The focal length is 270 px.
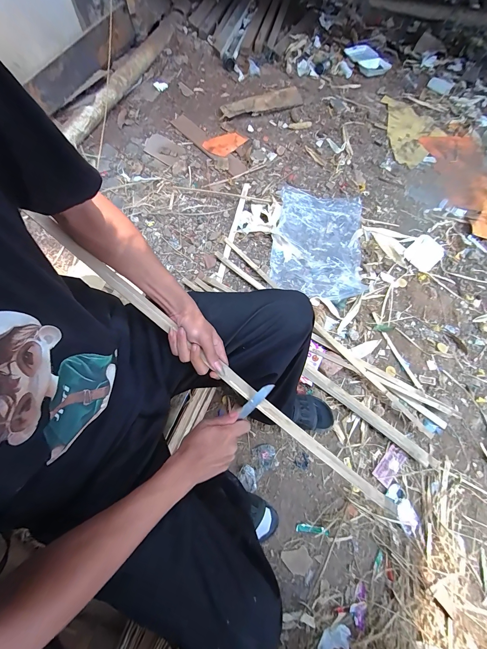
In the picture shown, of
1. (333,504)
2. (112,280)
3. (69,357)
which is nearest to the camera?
(69,357)

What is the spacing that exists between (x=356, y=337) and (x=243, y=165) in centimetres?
94.7

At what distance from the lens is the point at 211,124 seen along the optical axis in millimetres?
1351

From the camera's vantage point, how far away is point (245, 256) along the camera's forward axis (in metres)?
1.061

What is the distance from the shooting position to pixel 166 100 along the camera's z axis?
1413mm

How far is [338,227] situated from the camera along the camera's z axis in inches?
45.02

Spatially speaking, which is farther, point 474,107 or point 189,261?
point 474,107

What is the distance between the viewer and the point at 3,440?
0.725 ft

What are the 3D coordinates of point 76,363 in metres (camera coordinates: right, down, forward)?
(-0.193, 0.046, 0.310)

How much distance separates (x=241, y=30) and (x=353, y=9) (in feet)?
2.350

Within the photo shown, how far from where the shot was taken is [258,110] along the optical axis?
1361 mm

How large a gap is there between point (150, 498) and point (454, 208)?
1.519 metres

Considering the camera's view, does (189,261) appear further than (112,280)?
Yes

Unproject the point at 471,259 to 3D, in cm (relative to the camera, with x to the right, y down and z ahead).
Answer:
(94.7, -27.2, 111.3)

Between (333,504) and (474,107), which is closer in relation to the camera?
(333,504)

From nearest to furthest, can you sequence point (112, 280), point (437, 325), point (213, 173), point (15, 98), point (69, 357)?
1. point (15, 98)
2. point (69, 357)
3. point (112, 280)
4. point (437, 325)
5. point (213, 173)

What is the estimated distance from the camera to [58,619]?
0.245 meters

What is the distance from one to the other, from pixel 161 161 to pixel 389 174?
1.081 m

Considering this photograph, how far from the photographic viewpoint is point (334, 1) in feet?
5.329

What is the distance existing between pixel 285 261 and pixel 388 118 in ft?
3.480

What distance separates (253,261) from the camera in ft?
3.559

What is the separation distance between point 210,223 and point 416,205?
36.66 inches

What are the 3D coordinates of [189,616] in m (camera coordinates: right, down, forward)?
(-0.063, 0.340, 0.312)
